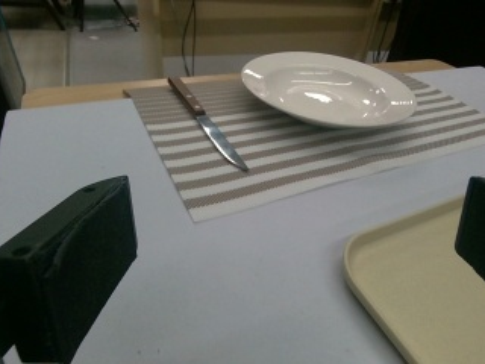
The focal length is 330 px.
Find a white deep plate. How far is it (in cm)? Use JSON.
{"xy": [329, 85], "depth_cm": 45.1}
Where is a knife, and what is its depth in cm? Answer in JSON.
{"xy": [208, 123], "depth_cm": 35.5}
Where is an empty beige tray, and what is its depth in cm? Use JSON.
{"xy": [441, 304], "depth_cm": 21.2}
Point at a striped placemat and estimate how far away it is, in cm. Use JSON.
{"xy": [303, 156], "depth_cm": 33.2}
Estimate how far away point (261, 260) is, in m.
0.23
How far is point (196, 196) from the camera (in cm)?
26.9
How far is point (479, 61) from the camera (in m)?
1.12
